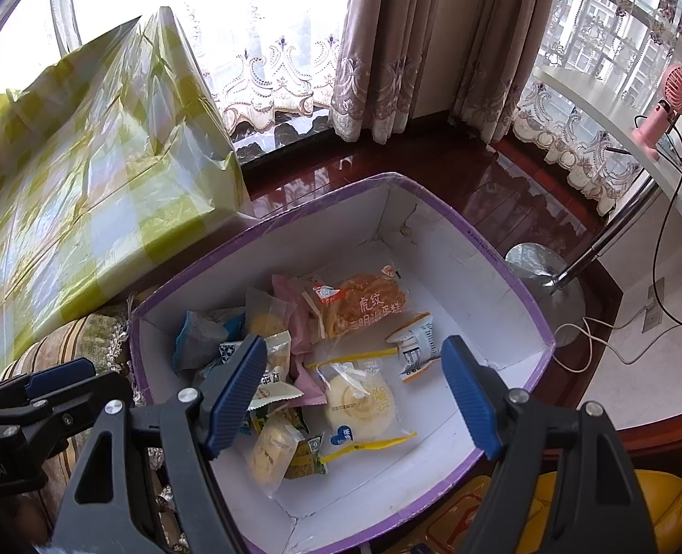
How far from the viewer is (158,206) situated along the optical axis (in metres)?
0.219

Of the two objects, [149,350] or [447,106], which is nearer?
[149,350]

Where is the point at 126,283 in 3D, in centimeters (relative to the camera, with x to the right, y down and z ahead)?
(-18.6, 0.8, 19.5)

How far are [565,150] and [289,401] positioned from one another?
154.9 centimetres

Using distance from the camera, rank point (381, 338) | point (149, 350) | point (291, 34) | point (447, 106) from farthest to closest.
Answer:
point (447, 106)
point (291, 34)
point (381, 338)
point (149, 350)

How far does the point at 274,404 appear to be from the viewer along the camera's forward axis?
0.243 meters

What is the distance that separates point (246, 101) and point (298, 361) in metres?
1.011

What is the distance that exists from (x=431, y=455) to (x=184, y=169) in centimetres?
36.5

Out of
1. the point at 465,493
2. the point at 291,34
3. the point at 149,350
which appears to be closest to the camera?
the point at 149,350

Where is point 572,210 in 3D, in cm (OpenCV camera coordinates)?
(126.7, -35.5, 114.8)

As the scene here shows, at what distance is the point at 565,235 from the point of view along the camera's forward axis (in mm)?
1138

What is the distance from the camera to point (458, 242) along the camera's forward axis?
0.887 feet

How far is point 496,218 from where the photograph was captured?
115.6cm

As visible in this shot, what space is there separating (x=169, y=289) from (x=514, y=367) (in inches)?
13.55

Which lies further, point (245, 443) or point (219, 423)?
point (245, 443)

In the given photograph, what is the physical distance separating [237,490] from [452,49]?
154.5cm

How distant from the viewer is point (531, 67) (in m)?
0.773

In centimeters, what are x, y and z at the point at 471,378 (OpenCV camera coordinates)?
(4.3, 3.5, 8.4)

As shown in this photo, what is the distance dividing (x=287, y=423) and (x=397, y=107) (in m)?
1.138

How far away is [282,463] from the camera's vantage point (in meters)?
0.210

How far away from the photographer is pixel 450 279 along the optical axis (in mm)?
304

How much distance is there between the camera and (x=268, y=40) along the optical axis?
719mm

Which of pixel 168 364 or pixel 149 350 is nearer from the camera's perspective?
pixel 149 350
